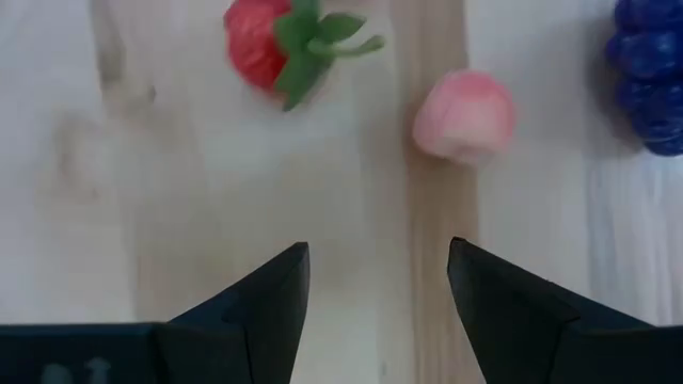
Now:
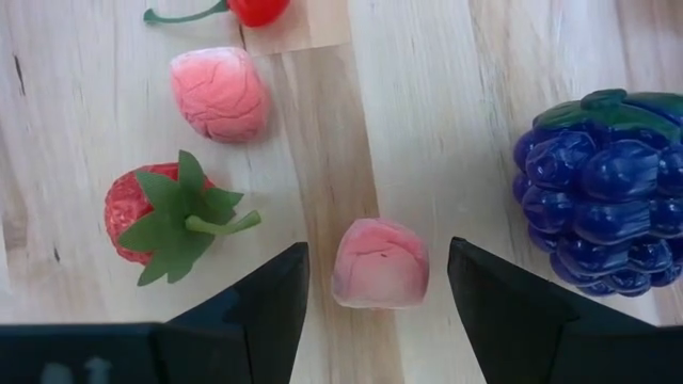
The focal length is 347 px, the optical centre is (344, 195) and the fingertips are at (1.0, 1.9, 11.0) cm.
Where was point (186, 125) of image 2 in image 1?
out of view
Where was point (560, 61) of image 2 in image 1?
out of view
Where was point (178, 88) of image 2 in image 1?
out of view
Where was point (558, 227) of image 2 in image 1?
[662, 69]
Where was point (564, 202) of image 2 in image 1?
[669, 43]
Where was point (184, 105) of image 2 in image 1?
out of view
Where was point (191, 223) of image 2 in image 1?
[312, 46]
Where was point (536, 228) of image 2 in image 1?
[634, 74]
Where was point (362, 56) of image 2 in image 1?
out of view
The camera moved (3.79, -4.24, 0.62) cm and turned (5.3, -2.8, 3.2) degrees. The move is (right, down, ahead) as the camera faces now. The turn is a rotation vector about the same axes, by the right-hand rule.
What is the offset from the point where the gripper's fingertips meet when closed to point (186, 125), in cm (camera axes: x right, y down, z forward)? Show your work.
Match in image 1: out of view, so can't triangulate
Estimated depth ≈ 12.2 cm
Right of the camera = (x - centre x) · depth / focal length = (186 - 344) · 12.2 / 347 = -5.6 cm
Down from the camera = (y - centre y) · depth / focal length = (125 - 195) · 12.2 / 347 = -2.5 cm
Offset = (right, down, depth) - fingertips = (-5.6, -2.5, 12.2) - (1.0, 1.9, 11.0) = (-6.6, -4.4, 1.2) cm
Between the fingers? no
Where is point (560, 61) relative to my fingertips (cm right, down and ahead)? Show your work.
Match in image 1: out of view, so can't triangulate
Estimated depth ≈ 12.5 cm
Right of the camera = (x - centre x) · depth / focal length = (560 - 344) · 12.5 / 347 = 7.8 cm
Down from the camera = (y - centre y) · depth / focal length = (61 - 195) · 12.5 / 347 = -4.8 cm
Offset = (right, down, depth) - fingertips = (7.8, -4.8, 12.5) - (1.0, 1.9, 11.0) = (6.8, -6.7, 1.5) cm
Between the fingers? no
